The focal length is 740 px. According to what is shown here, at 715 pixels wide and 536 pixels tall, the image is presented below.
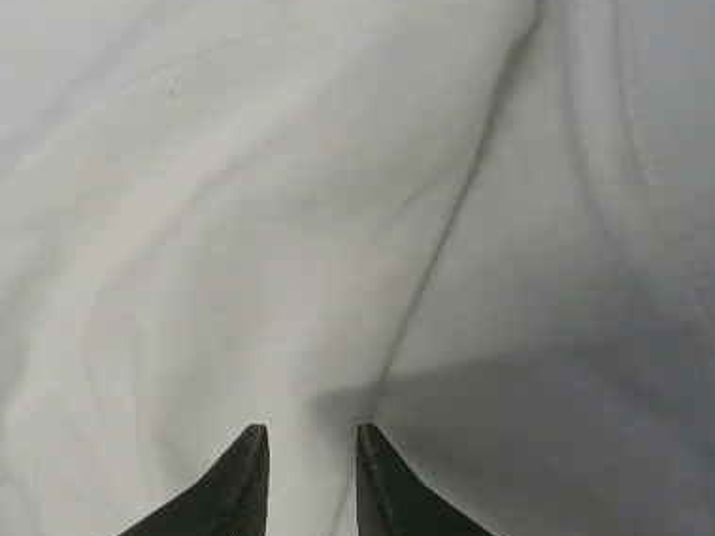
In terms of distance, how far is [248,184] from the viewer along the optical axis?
159 mm

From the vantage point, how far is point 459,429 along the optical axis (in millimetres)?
145

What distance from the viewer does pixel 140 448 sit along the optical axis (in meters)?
0.199

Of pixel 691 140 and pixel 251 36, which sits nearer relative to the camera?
pixel 691 140

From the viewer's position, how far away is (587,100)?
116mm

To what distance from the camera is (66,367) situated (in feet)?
0.740

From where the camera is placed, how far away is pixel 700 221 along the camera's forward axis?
0.111 m

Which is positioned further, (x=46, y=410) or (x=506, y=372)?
(x=46, y=410)

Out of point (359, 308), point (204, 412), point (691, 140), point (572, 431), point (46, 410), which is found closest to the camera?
point (691, 140)

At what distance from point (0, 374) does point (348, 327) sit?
0.157 meters

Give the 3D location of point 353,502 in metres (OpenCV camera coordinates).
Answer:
(-0.001, 0.053, 0.164)

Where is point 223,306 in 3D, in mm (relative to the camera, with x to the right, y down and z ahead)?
(-31, 9, 171)

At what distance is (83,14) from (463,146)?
0.108 metres

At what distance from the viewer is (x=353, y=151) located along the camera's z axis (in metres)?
0.144

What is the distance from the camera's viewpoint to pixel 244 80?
15.6cm

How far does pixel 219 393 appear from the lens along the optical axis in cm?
17.8

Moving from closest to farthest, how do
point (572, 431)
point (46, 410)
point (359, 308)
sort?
point (572, 431)
point (359, 308)
point (46, 410)

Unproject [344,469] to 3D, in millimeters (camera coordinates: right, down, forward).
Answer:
(-3, 45, 161)

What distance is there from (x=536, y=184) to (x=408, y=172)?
0.025 m

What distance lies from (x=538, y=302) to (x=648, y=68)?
40 mm

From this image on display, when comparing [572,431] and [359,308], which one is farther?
[359,308]

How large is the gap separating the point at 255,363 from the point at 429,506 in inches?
3.21

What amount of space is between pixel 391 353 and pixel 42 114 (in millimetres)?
123
